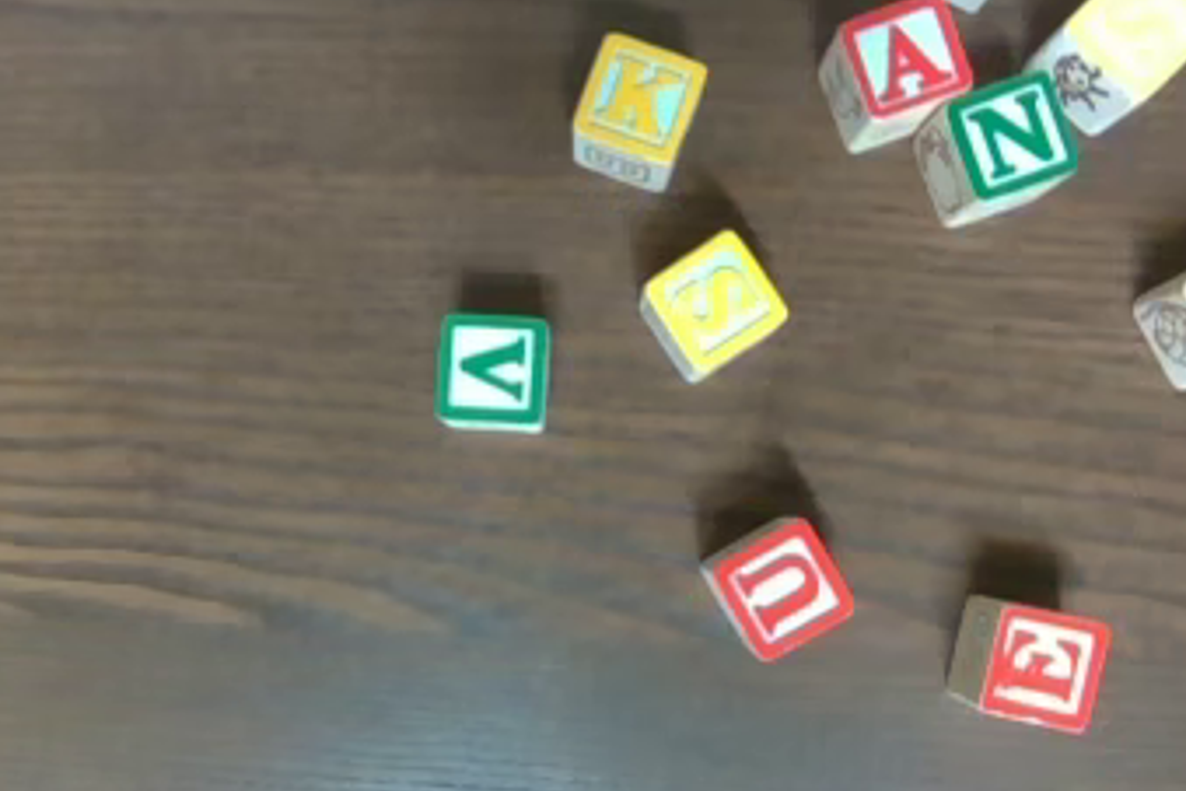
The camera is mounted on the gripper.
Exchanging the green block near (498,348) with the yellow-faced cube near (715,306), does the yellow-faced cube near (715,306) travel toward the image's right or left side?
Left
Taking horizontal pixel position as a number rising toward the right, does the yellow-faced cube near (715,306) score lower than the yellow block near (1142,26)?
Yes
If the robot must leave behind whichever item appears nearer the bottom of the photo, which of the green block near (498,348) or the yellow block near (1142,26) does it take?
The yellow block
If the green block near (498,348) and the yellow block near (1142,26) are sorted by x with reverse=False, which ends up last, the green block near (498,348) or the yellow block near (1142,26)?
The yellow block
